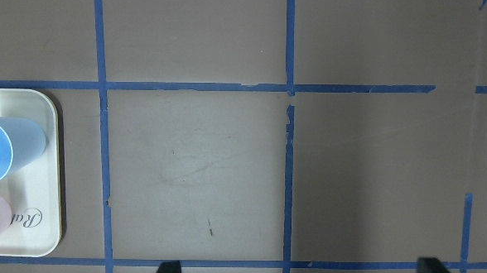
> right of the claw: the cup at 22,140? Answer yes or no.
No.
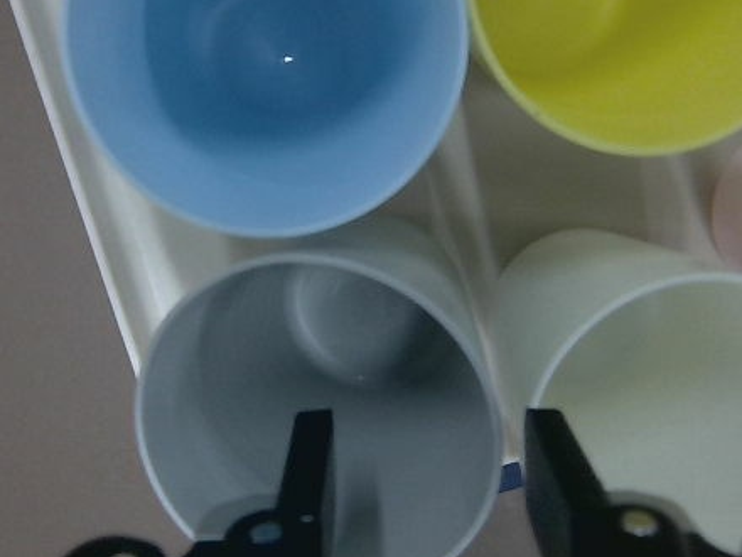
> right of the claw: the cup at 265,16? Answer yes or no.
No.
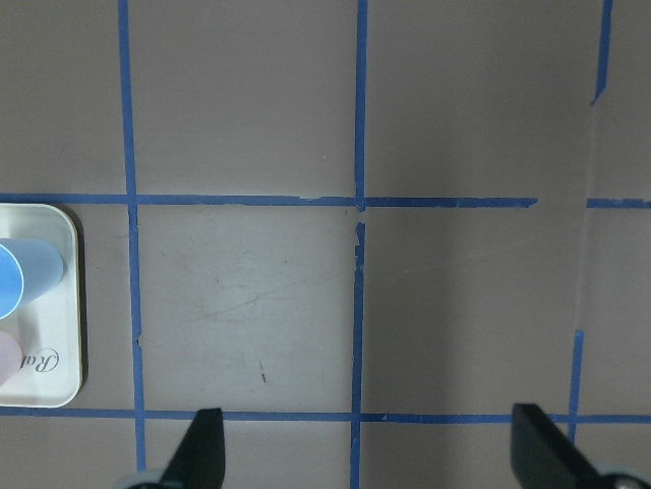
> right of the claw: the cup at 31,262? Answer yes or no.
No.
